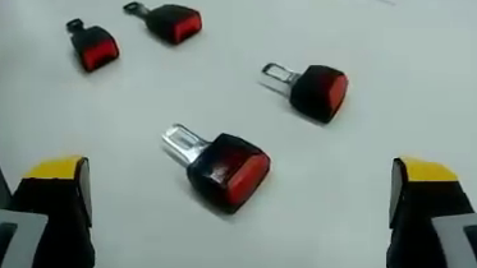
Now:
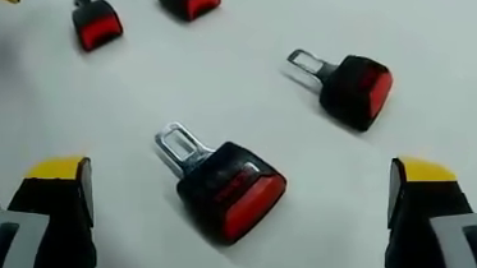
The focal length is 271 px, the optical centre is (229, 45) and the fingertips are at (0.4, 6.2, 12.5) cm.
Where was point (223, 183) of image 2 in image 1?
[222, 164]
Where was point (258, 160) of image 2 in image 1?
[249, 144]
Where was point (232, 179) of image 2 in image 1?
[229, 161]
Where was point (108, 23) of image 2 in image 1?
[106, 47]
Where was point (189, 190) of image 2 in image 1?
[196, 173]
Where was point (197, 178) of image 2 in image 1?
[201, 162]
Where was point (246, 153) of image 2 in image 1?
[239, 141]
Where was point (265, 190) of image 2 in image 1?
[256, 167]
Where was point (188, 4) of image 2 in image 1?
[175, 29]
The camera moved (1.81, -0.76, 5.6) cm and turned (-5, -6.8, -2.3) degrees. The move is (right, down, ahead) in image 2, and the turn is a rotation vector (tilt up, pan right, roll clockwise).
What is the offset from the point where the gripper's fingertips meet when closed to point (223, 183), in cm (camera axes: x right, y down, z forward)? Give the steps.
Same point in image 1: (222, 164)
Lens distortion: too large to triangulate
Depth ~ 13.2 cm
Right of the camera ~ -0.3 cm
Down from the camera ~ 7.4 cm
From the fingertips = (right, down, depth) - fingertips = (-0.3, 7.4, 13.2) - (0.4, 6.2, 12.5) = (-0.7, 1.2, 0.7) cm
Would the fingertips close on that exact spot? maybe
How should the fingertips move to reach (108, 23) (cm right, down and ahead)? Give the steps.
Same point in image 1: (106, 47)
Lens distortion: small
With the camera's turn undone = (106, 47) rotated by (5, 6.8, 2.3) degrees = (143, 20)
Parallax in x = 143 - 108 = 35 px
Pixels from centre = 143 - 229 = -86 px
Depth = (focal length * move right - pixels from centre * move ahead) / parallax = (271 * 1.81 - (-86) * 5.6) / 35 = (490.51 - (-481.6)) / 35 = 972.11 / 35 = 27.8 cm
Right of the camera ~ -13.5 cm
Down from the camera ~ -2.5 cm
From the fingertips = (right, down, depth) - fingertips = (-13.5, -2.5, 27.8) - (0.4, 6.2, 12.5) = (-13.9, -8.7, 15.3) cm
Would the fingertips close on that exact spot? no
